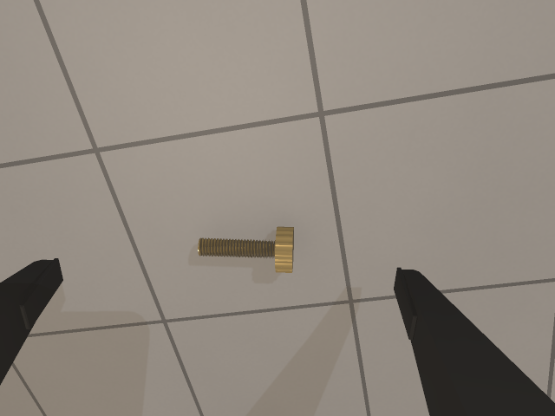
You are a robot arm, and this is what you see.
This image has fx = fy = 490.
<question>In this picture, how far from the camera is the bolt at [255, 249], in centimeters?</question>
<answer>10.3 cm</answer>
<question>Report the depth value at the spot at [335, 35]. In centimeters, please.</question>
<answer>8.6 cm</answer>
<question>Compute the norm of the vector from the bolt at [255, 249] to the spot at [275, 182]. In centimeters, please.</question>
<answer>1.4 cm</answer>
